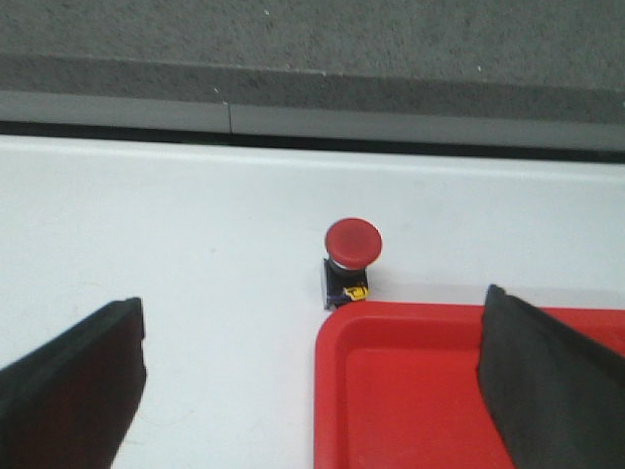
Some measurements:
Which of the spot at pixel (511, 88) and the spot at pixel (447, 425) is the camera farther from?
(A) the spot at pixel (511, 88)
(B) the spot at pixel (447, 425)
A

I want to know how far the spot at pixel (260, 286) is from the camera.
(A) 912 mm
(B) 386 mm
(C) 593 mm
B

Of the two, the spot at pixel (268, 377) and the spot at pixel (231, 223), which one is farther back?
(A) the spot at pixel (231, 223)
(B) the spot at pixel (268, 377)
A

